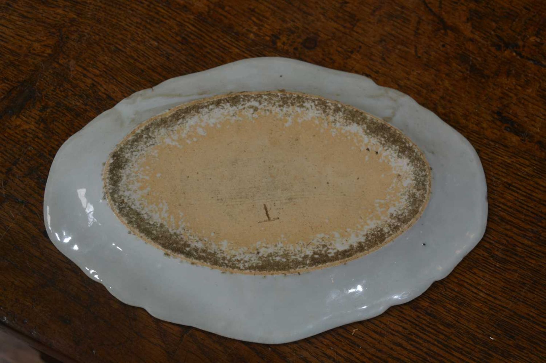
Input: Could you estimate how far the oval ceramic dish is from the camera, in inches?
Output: Around 11.7 inches.
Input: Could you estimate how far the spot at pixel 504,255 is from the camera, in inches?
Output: Around 11.9 inches.
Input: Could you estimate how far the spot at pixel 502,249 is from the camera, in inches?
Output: Around 11.9 inches.
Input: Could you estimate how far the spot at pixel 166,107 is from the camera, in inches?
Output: Around 11.9 inches.
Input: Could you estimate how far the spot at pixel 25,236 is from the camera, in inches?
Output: Around 12.0 inches.
